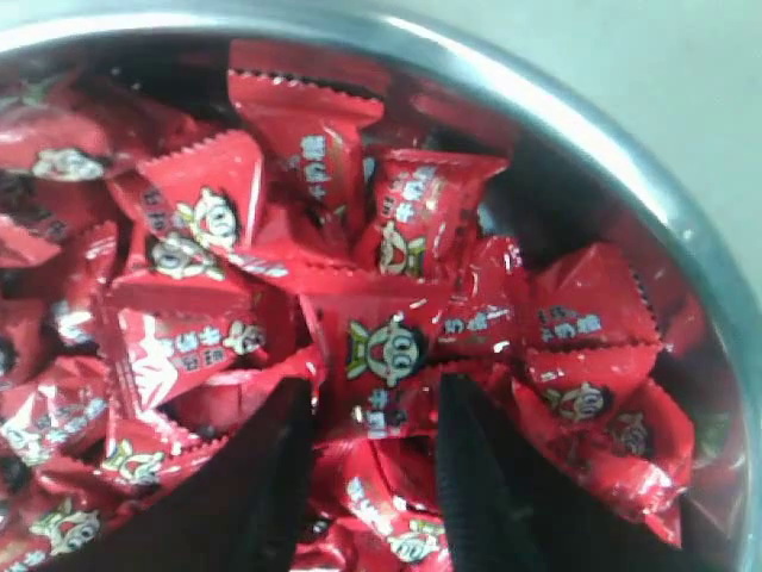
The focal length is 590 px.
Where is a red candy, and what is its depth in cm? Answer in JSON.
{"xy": [430, 191], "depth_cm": 11.8}
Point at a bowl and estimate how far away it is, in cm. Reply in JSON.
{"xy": [580, 184], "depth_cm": 10.7}
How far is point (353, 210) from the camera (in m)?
0.123
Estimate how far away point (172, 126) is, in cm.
10.9
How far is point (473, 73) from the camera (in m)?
0.091
